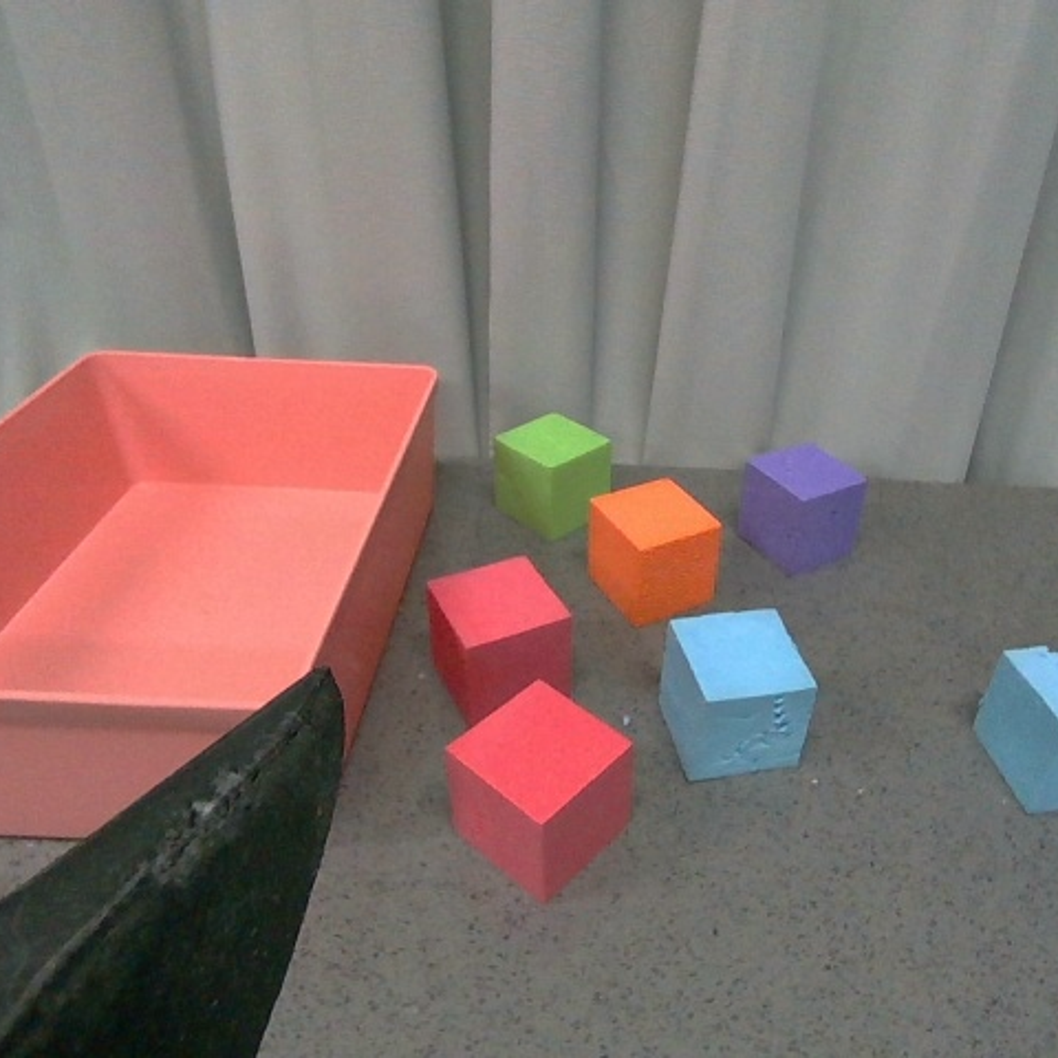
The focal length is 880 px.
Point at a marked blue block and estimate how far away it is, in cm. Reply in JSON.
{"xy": [739, 688], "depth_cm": 42.7}
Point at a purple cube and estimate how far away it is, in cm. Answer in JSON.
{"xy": [803, 497], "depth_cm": 57.9}
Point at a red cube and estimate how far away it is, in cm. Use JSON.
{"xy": [543, 772], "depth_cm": 37.6}
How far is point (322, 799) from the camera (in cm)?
9.3
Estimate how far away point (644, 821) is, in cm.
42.9
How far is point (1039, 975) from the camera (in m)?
0.373
